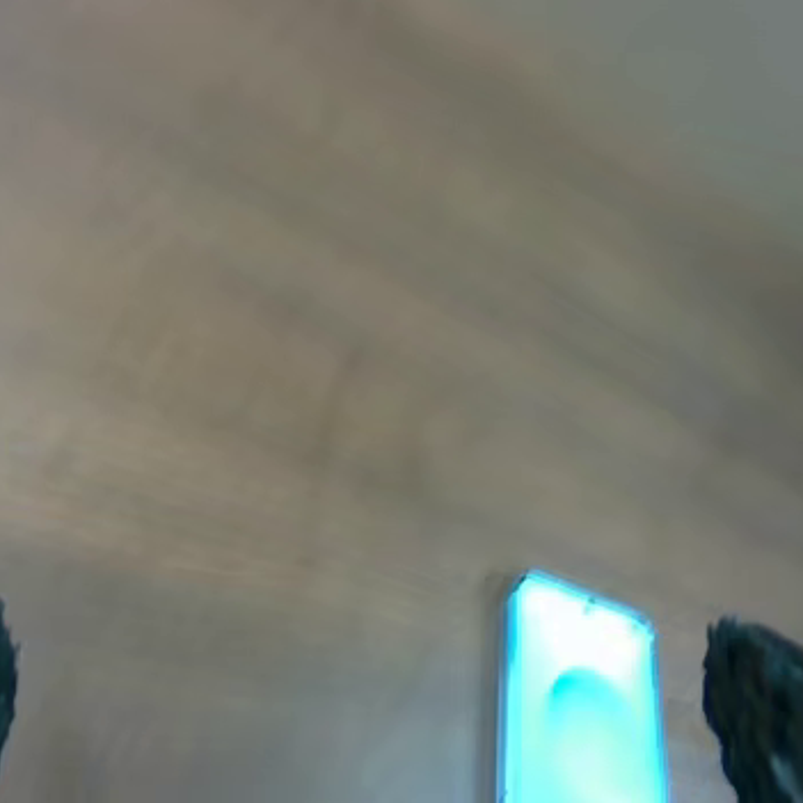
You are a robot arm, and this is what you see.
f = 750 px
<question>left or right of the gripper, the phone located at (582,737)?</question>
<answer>right</answer>
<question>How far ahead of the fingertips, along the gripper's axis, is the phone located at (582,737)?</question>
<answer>3.8 in</answer>
